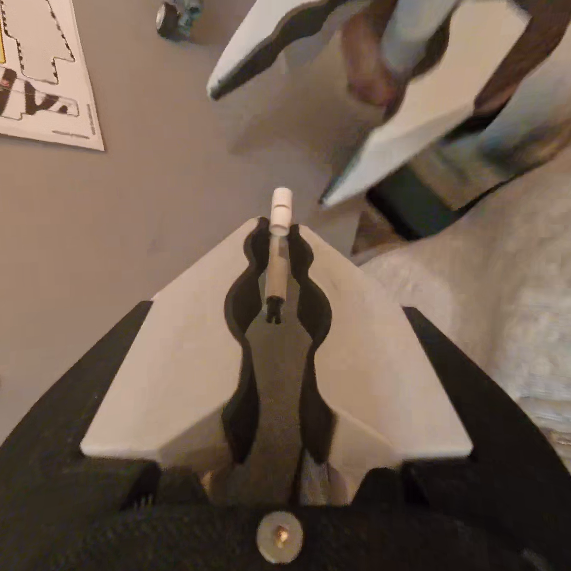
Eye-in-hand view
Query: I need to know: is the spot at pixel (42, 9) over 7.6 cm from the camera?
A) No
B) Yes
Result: B) Yes
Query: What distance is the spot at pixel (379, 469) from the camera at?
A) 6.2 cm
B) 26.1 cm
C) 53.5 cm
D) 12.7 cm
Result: A) 6.2 cm
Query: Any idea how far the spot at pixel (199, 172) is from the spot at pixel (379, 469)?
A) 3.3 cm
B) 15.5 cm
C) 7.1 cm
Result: B) 15.5 cm
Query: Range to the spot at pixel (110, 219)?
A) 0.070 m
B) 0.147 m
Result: B) 0.147 m
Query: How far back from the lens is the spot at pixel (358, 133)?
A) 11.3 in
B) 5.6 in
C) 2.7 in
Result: A) 11.3 in
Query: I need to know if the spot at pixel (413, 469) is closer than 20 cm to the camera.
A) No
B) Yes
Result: B) Yes
